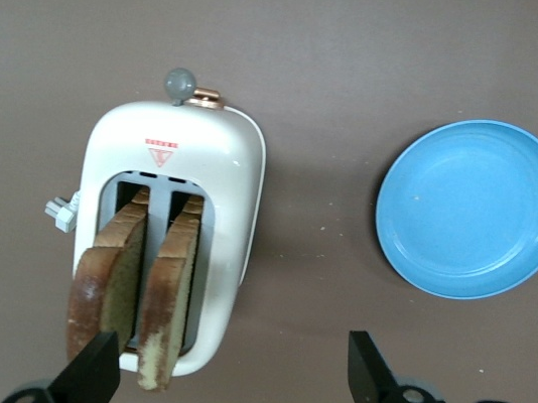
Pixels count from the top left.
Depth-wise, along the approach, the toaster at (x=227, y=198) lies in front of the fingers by 127 mm.
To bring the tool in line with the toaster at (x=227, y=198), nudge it left.
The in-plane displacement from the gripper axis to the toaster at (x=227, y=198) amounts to 14 mm to the left and 46 mm up.
